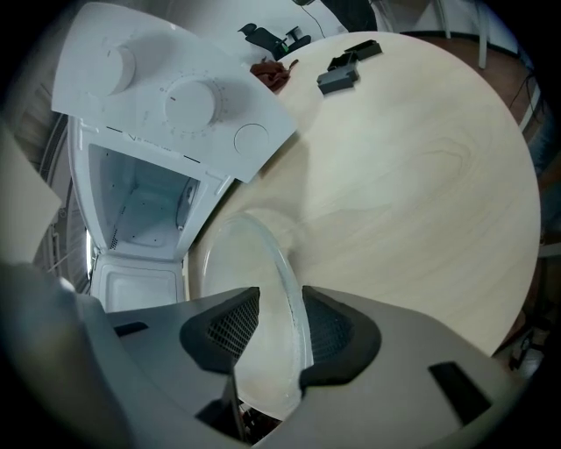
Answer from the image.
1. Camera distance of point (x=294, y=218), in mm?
Roughly 130 mm
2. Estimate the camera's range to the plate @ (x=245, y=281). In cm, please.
Roughly 15.0 cm
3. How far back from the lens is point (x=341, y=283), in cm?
Roughly 9.0 cm
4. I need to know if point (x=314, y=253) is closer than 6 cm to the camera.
No
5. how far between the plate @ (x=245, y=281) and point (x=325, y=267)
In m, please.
Roughly 0.098 m
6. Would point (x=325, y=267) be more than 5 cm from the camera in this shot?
Yes
